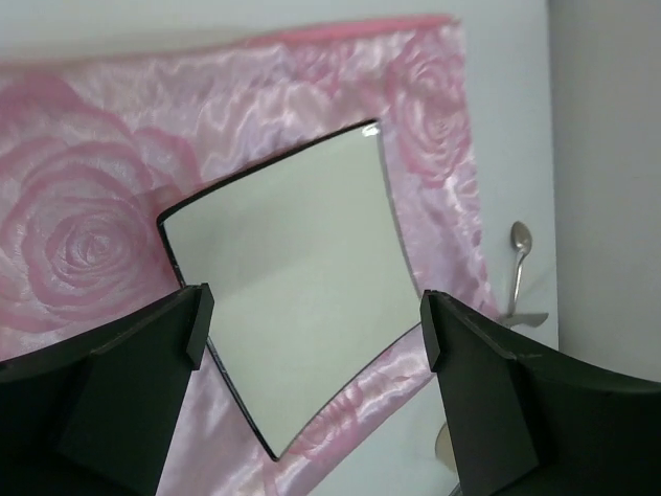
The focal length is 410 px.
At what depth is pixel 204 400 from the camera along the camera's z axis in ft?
0.962

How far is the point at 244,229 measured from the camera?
11.76 inches

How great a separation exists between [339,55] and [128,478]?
33.5 cm

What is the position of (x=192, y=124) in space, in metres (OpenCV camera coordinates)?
(-0.089, -0.080, 0.267)

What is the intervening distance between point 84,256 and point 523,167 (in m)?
0.587

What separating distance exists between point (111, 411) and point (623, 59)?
31.85 inches

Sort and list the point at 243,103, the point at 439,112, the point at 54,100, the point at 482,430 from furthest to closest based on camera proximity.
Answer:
the point at 439,112, the point at 243,103, the point at 54,100, the point at 482,430

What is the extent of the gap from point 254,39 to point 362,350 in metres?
0.284

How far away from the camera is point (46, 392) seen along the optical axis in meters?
0.069

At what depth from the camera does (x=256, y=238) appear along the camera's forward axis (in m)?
0.306

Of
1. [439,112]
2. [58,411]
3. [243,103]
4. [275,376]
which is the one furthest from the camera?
[439,112]

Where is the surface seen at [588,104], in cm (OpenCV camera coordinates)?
(43.1, -24.0, 68.2)

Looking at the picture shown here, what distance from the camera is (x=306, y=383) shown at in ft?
1.164

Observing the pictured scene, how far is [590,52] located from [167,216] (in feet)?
2.362

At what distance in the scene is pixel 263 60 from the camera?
0.295 metres

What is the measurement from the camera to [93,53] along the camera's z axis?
0.227 m

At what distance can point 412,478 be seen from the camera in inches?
19.69

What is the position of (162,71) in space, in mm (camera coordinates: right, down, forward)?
(-102, -107, 250)

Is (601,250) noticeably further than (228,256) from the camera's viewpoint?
Yes

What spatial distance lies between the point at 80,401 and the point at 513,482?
0.087 m

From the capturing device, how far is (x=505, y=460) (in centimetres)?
8.4

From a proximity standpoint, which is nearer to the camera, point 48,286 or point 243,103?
point 48,286

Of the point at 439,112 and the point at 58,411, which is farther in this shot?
the point at 439,112
